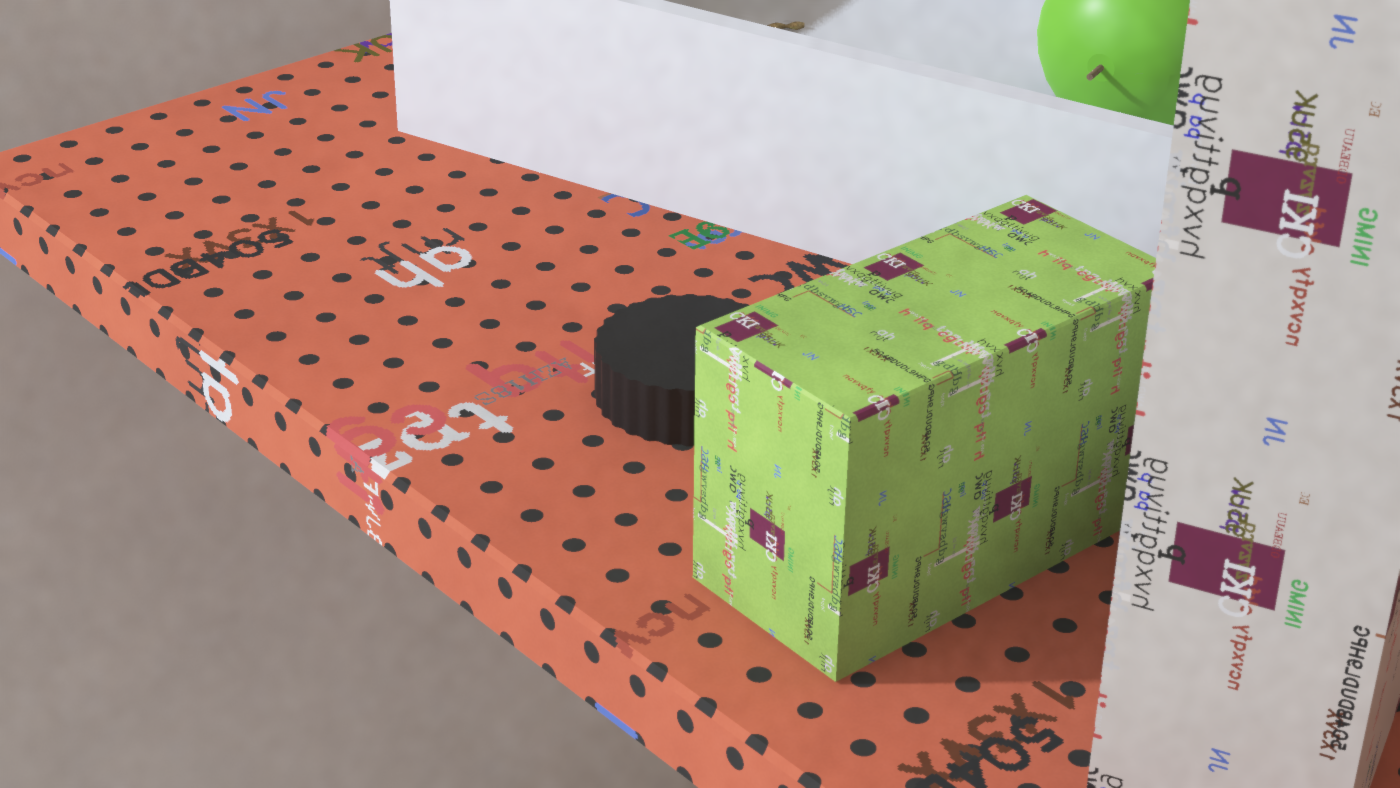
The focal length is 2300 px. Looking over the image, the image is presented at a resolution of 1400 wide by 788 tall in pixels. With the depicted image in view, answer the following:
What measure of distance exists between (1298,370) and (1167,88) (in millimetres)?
385

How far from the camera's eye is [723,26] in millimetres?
771

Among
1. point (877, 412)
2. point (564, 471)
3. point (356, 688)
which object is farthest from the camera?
point (356, 688)

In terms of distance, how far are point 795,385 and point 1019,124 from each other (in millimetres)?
199

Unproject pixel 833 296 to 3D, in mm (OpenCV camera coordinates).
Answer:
(35, -26, 602)

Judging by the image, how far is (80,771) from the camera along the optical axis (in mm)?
1151

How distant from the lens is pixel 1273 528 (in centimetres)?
48.4

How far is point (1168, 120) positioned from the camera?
844mm

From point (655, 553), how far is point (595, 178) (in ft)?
0.748

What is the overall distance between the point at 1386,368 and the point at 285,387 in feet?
1.216

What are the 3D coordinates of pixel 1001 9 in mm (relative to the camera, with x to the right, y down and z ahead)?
(128, -163, 976)

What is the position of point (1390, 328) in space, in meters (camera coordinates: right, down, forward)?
(0.135, -0.013, 0.450)

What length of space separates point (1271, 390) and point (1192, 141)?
0.183 ft

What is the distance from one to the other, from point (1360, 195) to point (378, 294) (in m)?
0.400

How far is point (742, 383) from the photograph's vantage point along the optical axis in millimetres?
581

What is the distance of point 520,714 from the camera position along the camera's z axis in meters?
1.366

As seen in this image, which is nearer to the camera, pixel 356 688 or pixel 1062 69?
pixel 1062 69

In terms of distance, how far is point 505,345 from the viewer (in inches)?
29.04

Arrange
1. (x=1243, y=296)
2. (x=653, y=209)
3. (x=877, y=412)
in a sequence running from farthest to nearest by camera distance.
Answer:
(x=653, y=209) → (x=877, y=412) → (x=1243, y=296)

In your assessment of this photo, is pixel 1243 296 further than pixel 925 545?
No

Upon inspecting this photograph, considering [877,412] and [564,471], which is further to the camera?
[564,471]

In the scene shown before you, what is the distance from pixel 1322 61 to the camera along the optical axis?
43.1 centimetres

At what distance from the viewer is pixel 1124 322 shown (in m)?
0.609
